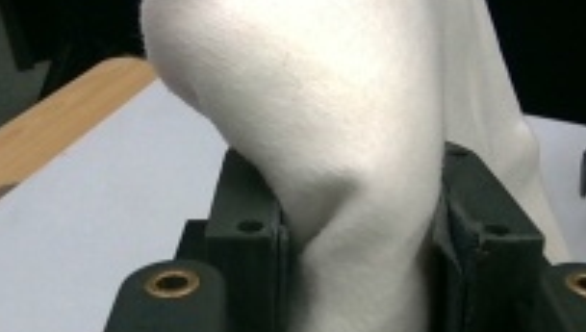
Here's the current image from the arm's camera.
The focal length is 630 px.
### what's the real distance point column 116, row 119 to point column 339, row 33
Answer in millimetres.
476 millimetres

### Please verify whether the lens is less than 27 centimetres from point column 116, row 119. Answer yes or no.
No

